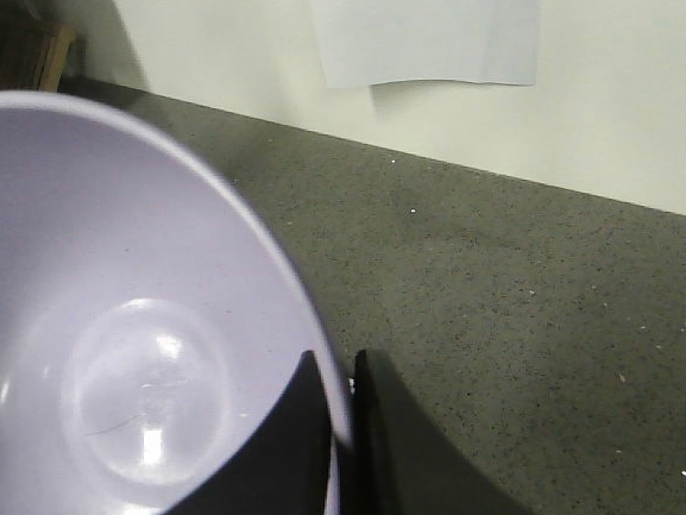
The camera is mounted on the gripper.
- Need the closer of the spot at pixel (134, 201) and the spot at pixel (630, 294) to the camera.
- The closer one is the spot at pixel (134, 201).
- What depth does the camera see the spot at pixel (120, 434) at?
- It's 6.2 inches away.
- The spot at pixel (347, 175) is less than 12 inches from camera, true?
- no
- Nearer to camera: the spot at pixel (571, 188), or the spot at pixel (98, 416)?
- Looks like the spot at pixel (98, 416).
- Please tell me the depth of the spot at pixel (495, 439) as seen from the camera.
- Close to 17.0 inches.
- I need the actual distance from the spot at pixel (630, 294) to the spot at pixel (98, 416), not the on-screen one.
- That's roughly 17.7 inches.
